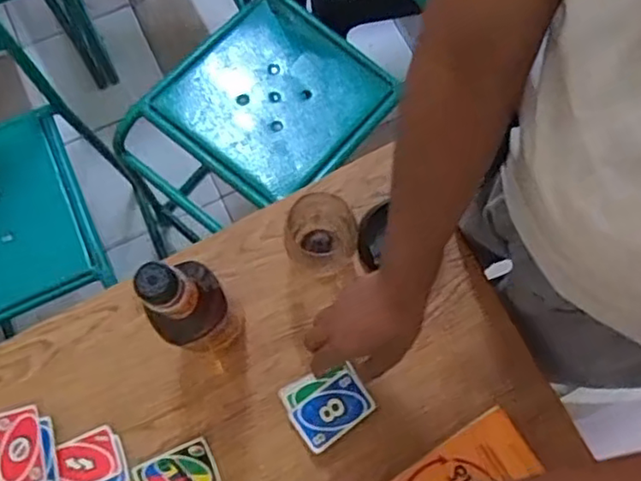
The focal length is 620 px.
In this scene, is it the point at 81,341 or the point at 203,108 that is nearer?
the point at 81,341

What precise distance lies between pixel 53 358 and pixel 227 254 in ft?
0.750

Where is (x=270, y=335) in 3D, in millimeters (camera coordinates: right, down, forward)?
(-58, 110, 726)

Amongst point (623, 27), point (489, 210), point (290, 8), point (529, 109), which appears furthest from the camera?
point (290, 8)

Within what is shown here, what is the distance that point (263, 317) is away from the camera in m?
0.729

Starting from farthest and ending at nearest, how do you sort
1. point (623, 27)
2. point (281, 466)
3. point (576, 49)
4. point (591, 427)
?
1. point (591, 427)
2. point (281, 466)
3. point (576, 49)
4. point (623, 27)

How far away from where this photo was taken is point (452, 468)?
2.238ft

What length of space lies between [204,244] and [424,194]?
33.6 cm

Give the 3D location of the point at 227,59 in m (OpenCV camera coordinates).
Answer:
(-0.163, -0.316, 1.085)

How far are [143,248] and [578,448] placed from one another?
1048mm

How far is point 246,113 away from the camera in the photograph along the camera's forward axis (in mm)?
1064

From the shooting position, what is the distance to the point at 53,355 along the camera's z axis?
717 mm

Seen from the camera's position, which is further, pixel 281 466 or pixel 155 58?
pixel 155 58

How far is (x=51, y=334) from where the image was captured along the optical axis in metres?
0.722

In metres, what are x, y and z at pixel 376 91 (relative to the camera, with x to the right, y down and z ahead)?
(0.100, -0.264, 1.098)

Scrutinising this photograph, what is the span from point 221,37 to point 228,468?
29.12 inches

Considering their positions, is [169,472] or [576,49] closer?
[576,49]

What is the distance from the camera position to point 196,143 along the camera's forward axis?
1032mm

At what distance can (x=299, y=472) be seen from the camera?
0.696m

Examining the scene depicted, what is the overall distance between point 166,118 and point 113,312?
42.4cm

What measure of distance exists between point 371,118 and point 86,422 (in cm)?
66.1

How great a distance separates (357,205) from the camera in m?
0.764

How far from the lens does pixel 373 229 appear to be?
0.754m
